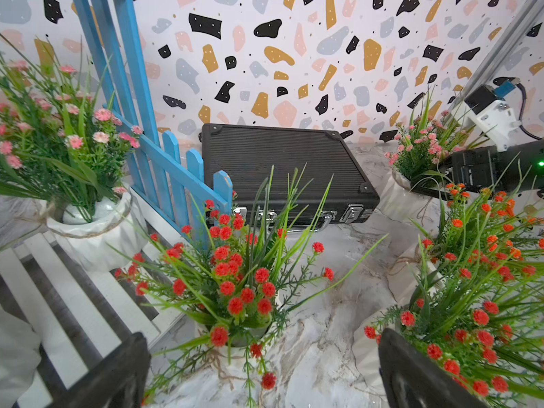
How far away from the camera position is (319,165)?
413mm

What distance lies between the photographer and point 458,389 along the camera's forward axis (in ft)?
0.210

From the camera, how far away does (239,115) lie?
495 millimetres

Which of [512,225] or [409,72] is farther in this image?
[409,72]

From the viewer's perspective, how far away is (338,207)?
36.9 cm

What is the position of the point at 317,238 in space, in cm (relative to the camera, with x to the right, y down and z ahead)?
(7.5, 5.5, 38.5)

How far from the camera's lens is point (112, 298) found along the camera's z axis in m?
0.255

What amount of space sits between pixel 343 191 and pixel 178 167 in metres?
0.262

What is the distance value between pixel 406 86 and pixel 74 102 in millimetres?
639

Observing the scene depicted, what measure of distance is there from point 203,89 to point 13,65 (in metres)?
0.307

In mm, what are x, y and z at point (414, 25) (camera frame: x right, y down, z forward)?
(280, -330, 473)

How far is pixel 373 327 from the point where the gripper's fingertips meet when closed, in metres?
0.131

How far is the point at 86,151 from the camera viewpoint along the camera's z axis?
18.3 centimetres

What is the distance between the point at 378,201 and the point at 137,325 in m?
0.380

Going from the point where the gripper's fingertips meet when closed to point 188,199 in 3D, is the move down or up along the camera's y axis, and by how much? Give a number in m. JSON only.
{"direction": "up", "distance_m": 0.058}

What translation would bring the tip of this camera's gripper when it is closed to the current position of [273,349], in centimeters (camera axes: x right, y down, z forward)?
(0.5, 10.9, 17.3)

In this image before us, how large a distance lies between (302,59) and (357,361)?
48.0cm

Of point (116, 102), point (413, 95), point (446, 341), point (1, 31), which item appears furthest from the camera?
point (413, 95)

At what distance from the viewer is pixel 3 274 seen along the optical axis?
0.251m

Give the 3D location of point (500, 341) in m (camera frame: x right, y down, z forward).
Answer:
(0.172, 0.097, 0.175)

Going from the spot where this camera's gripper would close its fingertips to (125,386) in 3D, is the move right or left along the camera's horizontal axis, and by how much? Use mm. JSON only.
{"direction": "left", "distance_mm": 45}

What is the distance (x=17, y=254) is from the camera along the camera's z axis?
0.866 feet

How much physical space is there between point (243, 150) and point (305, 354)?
301 mm

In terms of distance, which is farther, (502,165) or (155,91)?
(155,91)

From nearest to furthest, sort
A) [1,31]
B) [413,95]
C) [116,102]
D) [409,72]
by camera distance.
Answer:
[116,102]
[1,31]
[409,72]
[413,95]

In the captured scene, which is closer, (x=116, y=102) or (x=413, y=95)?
(x=116, y=102)

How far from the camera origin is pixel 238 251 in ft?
0.551
